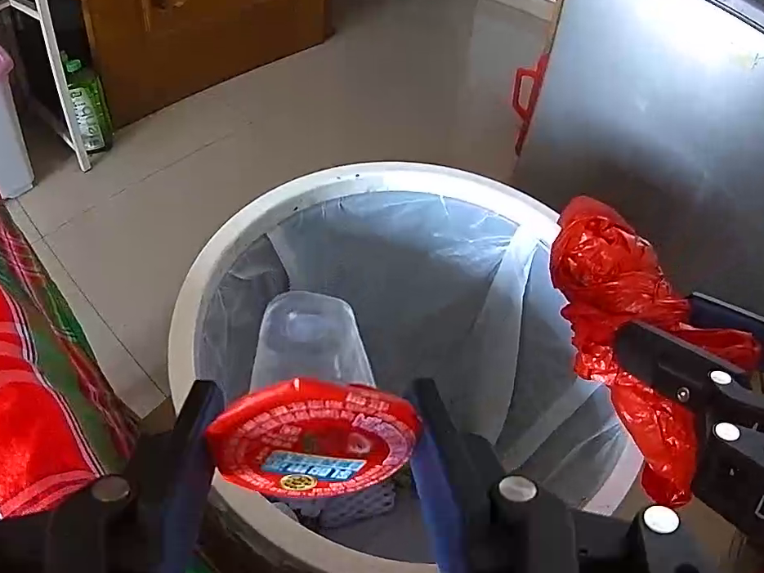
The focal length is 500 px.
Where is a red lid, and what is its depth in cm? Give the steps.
Pixel: (297, 436)
Opposite edges: (207, 437), (416, 437)
Size in the image = 416 - 207 = 209 px
Actual size ≈ 4.2 cm
Depth = focal length × actual size / size in the image = 500 × 4.2 / 209 = 10.0 cm
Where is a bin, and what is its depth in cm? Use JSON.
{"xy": [438, 258], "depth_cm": 33.3}
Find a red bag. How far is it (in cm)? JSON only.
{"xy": [605, 270], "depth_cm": 16.0}
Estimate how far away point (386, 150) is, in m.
1.159
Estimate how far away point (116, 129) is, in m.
1.183
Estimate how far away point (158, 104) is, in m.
1.229
